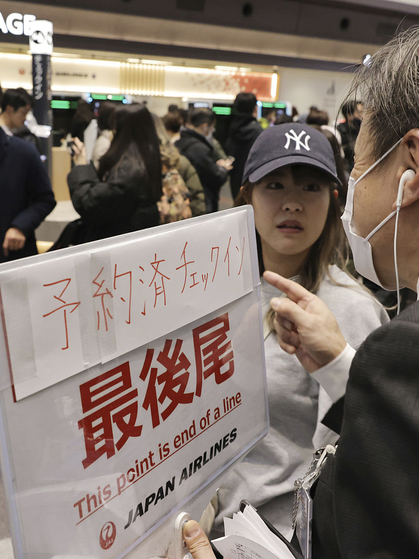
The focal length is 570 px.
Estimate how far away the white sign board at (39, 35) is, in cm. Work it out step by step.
Edges: (41, 19), (41, 54)
True size ≈ 32.2 cm
Size in the image = 54 − 19 = 35 px
Distance = focal length × true size / size in the image = 570 × 32.2 / 35 = 524.4 cm
